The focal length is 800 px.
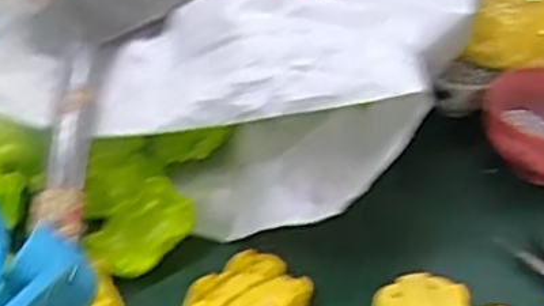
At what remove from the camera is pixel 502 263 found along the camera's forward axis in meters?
0.616

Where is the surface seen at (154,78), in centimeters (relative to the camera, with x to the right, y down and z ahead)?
(-9.0, -5.7, 60.8)

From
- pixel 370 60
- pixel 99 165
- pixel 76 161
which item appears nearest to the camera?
pixel 370 60

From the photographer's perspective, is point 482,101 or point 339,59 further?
point 482,101

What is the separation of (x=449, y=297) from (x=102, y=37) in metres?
0.337

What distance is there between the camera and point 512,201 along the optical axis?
70.5 cm

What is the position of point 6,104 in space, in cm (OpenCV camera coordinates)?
(-22.2, -4.1, 66.4)

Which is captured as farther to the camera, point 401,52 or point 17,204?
point 17,204

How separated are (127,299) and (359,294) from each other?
176 millimetres

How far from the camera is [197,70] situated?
58.1cm

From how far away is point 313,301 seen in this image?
0.590 m

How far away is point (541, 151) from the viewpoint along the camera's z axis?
2.188ft

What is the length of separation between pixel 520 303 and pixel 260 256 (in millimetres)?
200

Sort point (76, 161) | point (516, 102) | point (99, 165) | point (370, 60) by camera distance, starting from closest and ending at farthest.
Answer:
point (370, 60) → point (76, 161) → point (99, 165) → point (516, 102)

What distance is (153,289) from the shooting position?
0.599 metres

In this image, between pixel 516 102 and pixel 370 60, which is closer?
pixel 370 60

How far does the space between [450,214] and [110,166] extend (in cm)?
29.3

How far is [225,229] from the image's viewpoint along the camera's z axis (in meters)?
0.673

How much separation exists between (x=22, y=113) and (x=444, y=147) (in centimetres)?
38.0

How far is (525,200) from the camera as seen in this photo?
2.319ft

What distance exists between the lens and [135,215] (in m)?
0.640

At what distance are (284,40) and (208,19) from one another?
3.05 inches

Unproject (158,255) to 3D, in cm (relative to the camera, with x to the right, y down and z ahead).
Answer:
(-8.8, 7.9, 61.4)
